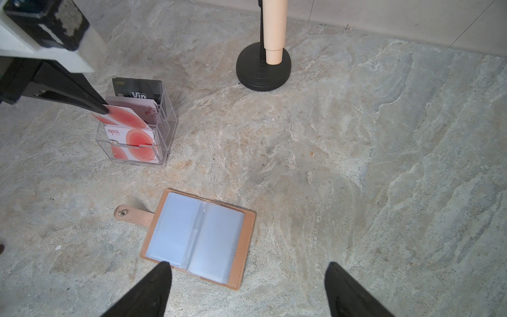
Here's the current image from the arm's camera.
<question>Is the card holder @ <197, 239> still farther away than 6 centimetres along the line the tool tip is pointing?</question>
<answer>Yes.</answer>
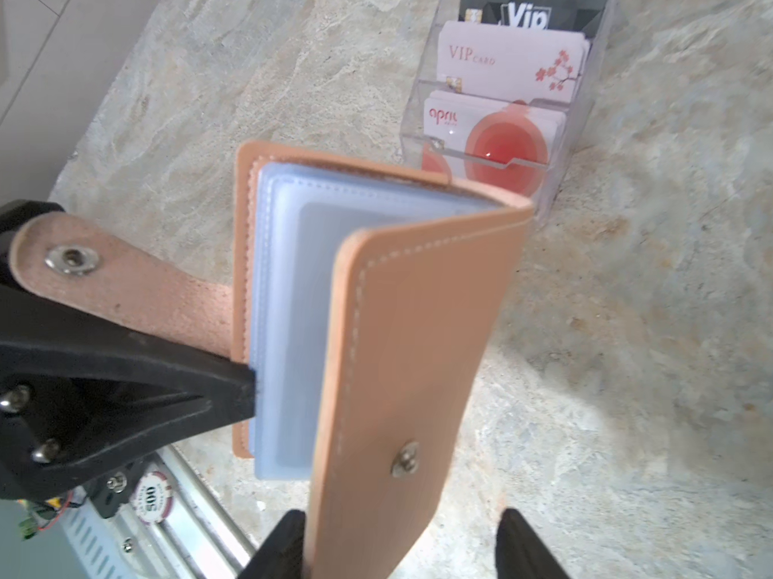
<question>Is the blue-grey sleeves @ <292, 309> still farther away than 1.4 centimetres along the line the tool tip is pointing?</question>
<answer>Yes.</answer>
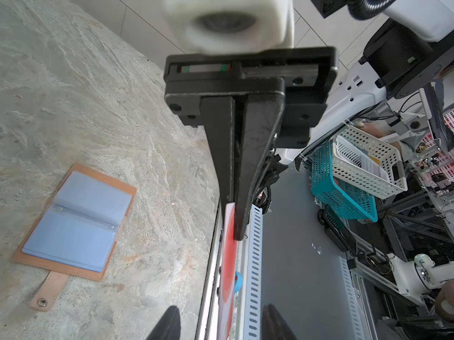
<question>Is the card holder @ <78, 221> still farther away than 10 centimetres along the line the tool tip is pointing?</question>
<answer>Yes.</answer>
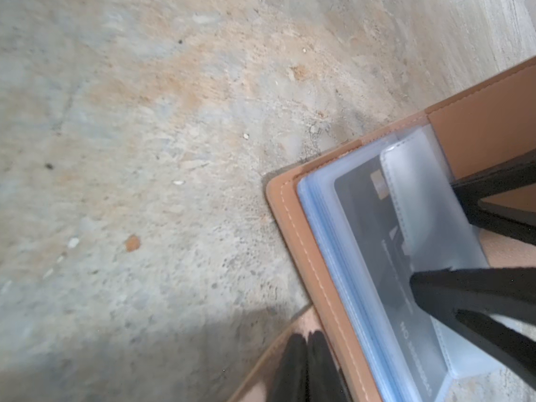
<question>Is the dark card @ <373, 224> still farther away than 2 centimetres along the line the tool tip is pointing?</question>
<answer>Yes.</answer>
